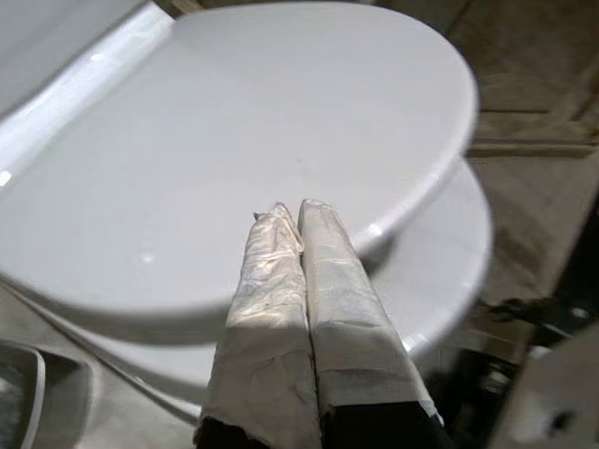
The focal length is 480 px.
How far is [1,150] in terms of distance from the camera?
0.552 meters

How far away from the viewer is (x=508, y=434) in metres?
0.504

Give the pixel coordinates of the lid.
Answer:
[190,143]

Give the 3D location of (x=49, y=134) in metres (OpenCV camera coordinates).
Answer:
(-0.304, -0.110, 0.560)

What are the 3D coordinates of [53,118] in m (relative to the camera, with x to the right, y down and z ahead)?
(-0.307, -0.133, 0.576)

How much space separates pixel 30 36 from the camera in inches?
20.17

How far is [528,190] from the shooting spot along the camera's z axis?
3.900 ft

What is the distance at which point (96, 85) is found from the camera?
0.598m

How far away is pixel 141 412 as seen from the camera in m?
0.878

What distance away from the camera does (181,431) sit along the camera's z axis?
87.9cm

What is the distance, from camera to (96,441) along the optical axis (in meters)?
0.851
